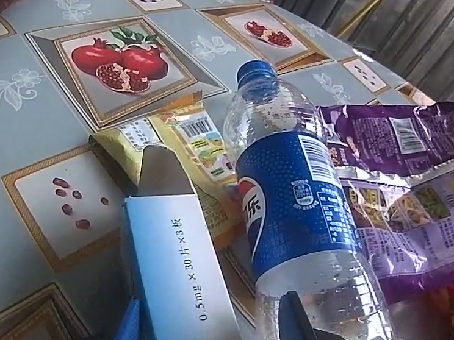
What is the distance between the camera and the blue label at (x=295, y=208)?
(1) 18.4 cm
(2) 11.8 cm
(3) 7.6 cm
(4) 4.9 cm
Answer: 1
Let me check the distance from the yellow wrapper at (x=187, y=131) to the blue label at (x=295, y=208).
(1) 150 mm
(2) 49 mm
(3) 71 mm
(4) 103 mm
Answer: 4
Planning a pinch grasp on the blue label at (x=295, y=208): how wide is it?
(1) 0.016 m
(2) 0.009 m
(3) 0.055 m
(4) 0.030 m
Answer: 3
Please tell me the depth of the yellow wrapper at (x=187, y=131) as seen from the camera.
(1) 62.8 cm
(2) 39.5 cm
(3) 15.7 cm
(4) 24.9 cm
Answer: 4
